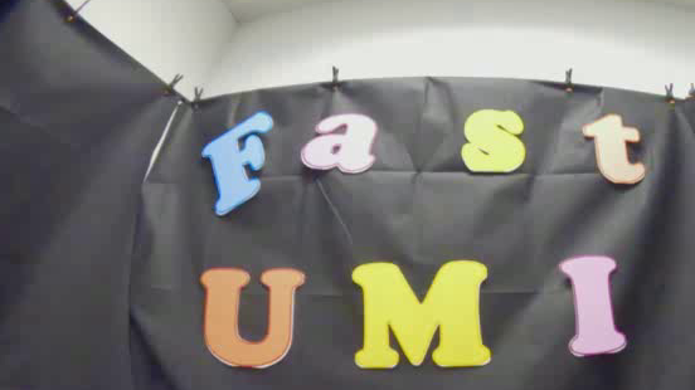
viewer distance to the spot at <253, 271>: 113.3 centimeters
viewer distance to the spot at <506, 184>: 110.7 centimeters
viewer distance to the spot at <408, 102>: 129.7 centimeters
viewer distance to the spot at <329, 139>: 128.4 centimeters
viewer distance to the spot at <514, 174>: 112.1 centimeters
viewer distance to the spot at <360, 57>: 148.6 centimeters
